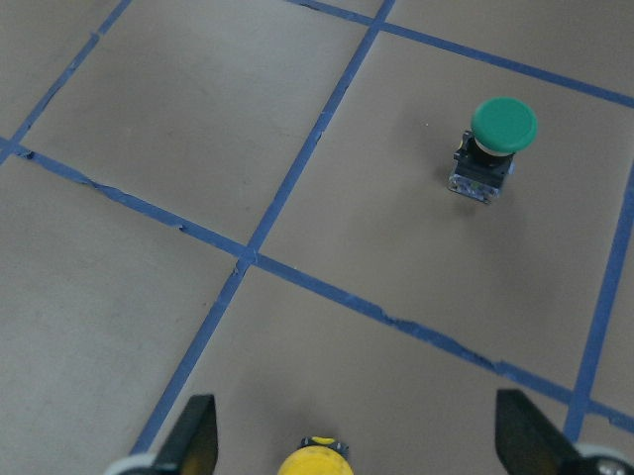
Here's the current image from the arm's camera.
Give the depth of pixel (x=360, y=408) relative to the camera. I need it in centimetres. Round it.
30 centimetres.
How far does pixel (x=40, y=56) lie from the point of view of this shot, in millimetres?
429 millimetres.
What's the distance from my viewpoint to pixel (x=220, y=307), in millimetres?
328 millimetres.
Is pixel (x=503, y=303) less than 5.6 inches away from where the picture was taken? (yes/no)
No.
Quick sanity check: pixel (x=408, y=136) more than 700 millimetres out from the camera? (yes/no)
No.
